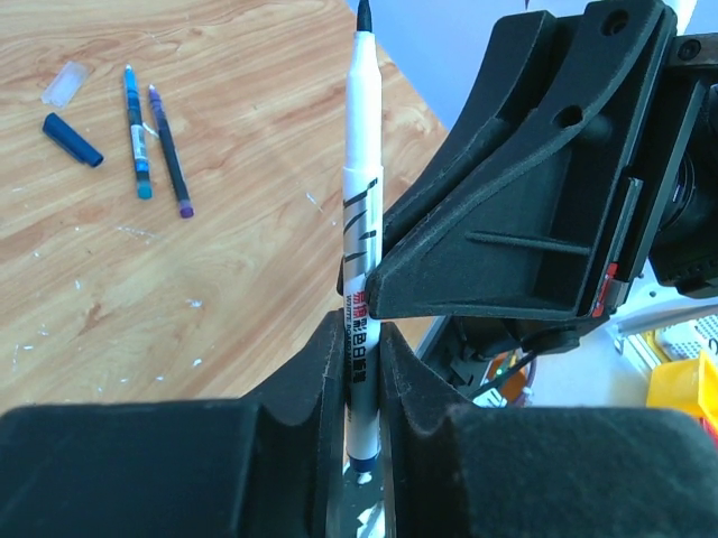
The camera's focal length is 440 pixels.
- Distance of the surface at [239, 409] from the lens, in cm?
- about 3.9 centimetres
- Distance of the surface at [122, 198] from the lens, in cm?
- about 31.5 centimetres
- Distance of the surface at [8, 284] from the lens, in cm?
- about 25.7 centimetres
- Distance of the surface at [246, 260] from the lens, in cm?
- about 35.8 centimetres
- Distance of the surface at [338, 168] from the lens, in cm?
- about 46.3 centimetres
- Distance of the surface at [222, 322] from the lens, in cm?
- about 32.7 centimetres
